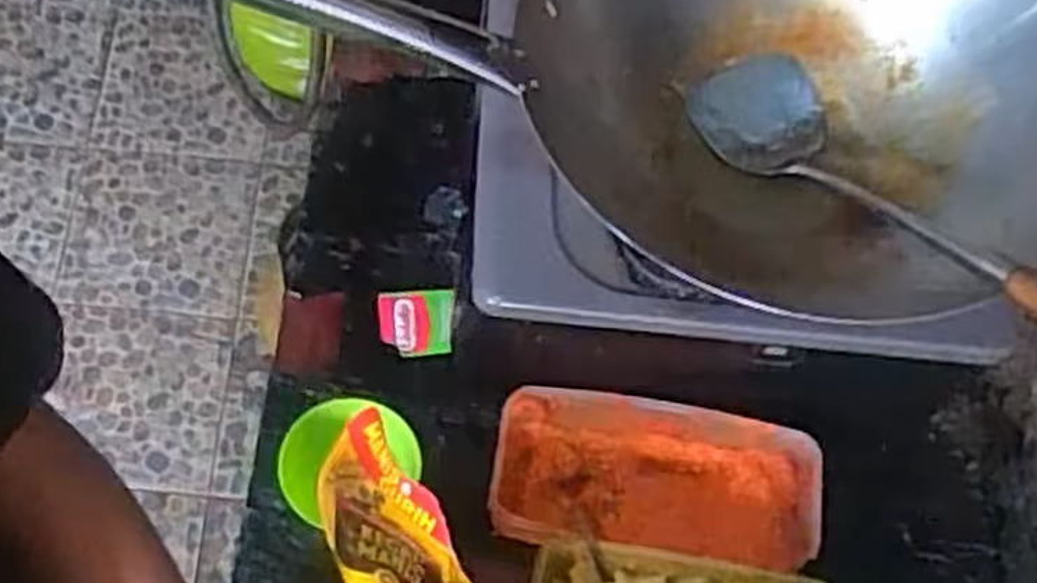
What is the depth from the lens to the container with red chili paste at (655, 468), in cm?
87.0
